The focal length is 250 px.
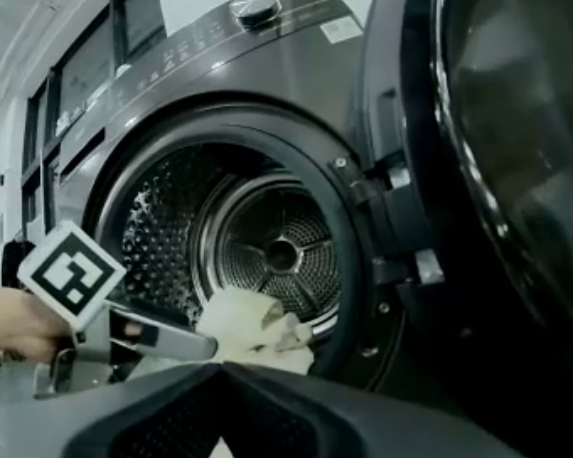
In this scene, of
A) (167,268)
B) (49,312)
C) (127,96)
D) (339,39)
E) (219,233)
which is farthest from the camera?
(219,233)

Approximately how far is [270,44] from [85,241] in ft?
0.945

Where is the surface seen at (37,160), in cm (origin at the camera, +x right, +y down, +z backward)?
(-335.2, -101.9, -237.8)

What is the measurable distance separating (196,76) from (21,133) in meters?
4.890

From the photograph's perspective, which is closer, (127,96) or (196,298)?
(127,96)

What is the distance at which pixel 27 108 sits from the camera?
2676 mm

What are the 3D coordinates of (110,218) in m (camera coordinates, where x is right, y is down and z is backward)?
(-0.277, -0.020, -0.338)

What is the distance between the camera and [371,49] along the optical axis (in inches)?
6.92

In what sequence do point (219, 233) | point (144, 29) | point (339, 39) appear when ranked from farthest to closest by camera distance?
1. point (144, 29)
2. point (219, 233)
3. point (339, 39)

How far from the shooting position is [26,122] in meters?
2.636

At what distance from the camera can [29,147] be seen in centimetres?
258.1

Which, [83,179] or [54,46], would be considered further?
[54,46]

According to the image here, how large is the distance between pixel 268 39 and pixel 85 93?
3.563 metres

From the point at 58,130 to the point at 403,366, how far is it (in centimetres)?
367.8

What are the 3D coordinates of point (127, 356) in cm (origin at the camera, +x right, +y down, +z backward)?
(-14.7, 12.5, -19.4)

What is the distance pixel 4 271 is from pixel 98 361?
10.307 ft

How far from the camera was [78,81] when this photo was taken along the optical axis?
2434 mm

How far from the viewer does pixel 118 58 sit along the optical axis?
214.5 cm

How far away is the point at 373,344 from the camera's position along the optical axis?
231 millimetres

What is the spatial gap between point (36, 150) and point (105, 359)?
14.997ft

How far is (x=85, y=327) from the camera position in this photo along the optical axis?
149mm

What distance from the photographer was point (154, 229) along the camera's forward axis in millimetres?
649

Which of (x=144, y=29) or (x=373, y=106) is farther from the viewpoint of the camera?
(x=144, y=29)
